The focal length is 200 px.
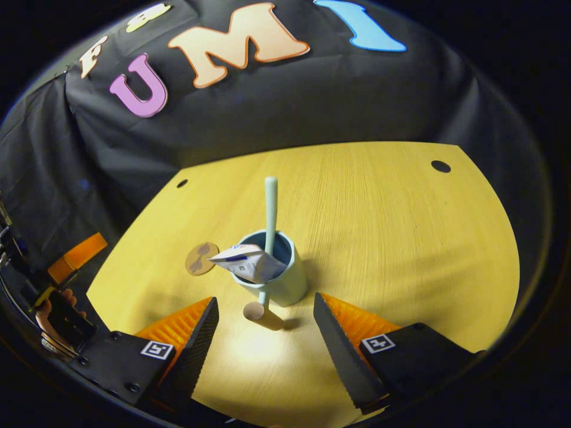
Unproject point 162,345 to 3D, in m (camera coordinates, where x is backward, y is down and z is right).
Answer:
(-0.054, 0.070, -0.055)

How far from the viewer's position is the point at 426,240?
21.5 cm

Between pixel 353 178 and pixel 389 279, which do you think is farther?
pixel 353 178

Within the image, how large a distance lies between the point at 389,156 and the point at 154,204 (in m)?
0.807

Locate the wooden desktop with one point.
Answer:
[406, 249]

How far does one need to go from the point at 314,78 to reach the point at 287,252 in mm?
503

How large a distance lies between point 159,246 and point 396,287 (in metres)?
0.502

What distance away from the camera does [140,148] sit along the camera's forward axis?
0.644 meters

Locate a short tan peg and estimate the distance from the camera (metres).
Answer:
(256,311), 0.143 metres

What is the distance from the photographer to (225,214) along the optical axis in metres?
0.414

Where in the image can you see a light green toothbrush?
(270,205)

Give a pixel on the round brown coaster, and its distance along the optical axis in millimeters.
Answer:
(201,258), 330 millimeters

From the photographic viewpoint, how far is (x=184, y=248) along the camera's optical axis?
370 millimetres

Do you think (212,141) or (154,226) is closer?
(154,226)

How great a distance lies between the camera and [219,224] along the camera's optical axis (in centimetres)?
39.7

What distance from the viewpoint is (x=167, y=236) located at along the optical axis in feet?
1.402

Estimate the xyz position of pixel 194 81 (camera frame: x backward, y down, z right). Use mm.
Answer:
(-414, -491, -271)

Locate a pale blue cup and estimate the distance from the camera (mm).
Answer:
(287, 285), 180 mm

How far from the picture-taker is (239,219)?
0.388 meters

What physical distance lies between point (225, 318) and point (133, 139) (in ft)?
2.959

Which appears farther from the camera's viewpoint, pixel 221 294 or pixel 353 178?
pixel 353 178

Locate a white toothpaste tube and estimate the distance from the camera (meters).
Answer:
(248, 263), 0.132 meters

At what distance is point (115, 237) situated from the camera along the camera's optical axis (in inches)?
28.59
